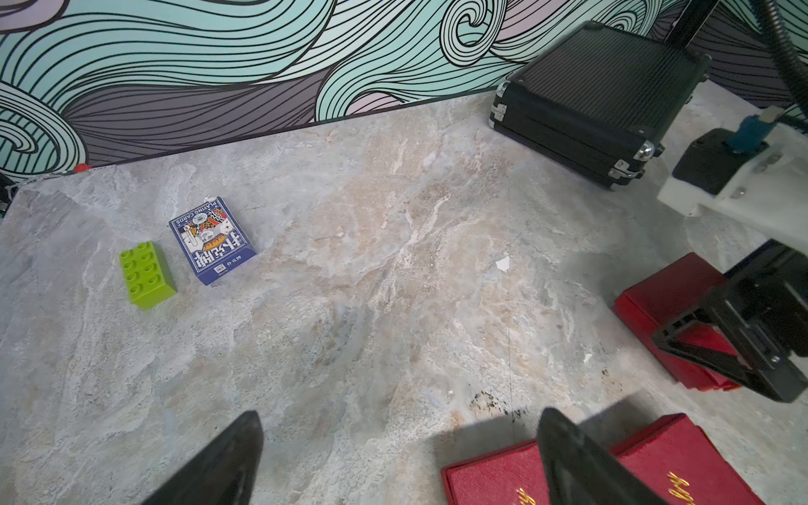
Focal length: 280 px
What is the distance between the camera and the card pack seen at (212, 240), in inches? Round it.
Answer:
12 inches.
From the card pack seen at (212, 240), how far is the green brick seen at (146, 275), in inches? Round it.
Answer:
3 inches.
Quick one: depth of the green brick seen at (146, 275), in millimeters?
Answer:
288 millimeters.
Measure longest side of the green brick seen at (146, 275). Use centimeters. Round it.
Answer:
7 centimeters.
